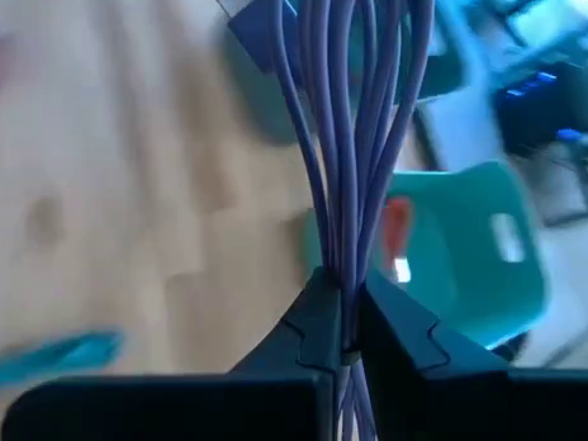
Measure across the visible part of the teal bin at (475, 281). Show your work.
Actual span ≈ 15.0 cm
Edge pixels: (408, 265), (535, 247)
Apparent span = √((535 - 408)² + (265 - 247)²) = 128 px
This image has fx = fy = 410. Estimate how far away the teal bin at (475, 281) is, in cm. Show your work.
Depth = focal length · actual span / apparent span = 410 · 15.0 / 128 = 48.0 cm
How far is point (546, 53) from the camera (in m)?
2.713
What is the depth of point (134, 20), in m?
0.365
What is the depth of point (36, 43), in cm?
30.7
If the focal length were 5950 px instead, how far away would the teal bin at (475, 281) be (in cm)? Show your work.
Depth = focal length · actual span / apparent span = 5950 · 15.0 / 128 = 697.3 cm
